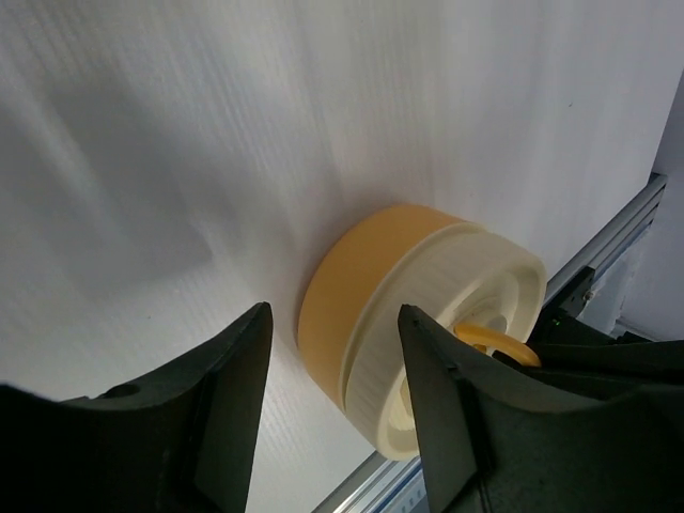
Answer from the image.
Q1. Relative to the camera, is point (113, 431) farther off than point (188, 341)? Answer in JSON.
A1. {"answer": false}

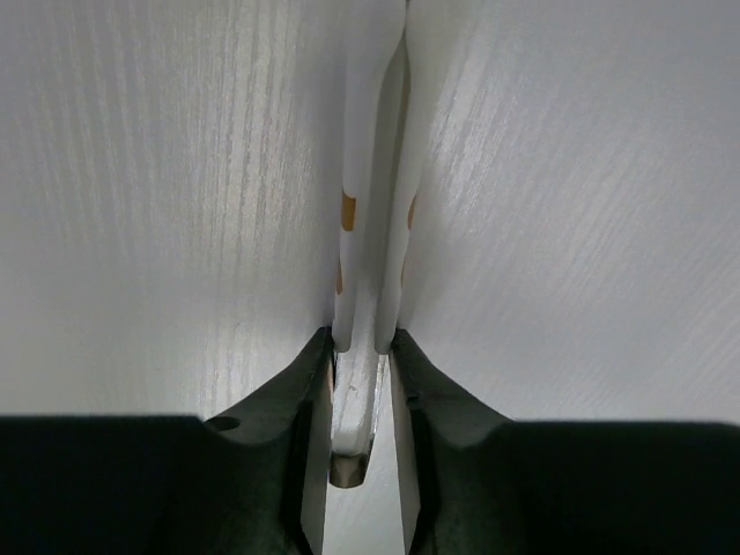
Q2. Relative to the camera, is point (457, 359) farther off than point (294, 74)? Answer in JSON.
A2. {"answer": true}

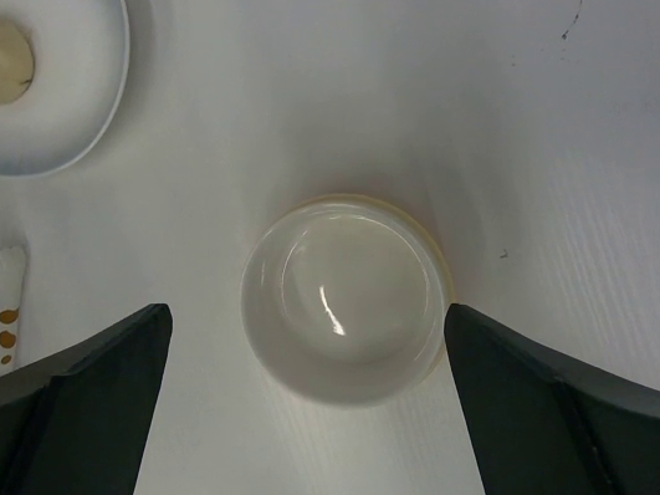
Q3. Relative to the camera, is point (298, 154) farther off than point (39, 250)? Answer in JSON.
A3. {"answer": false}

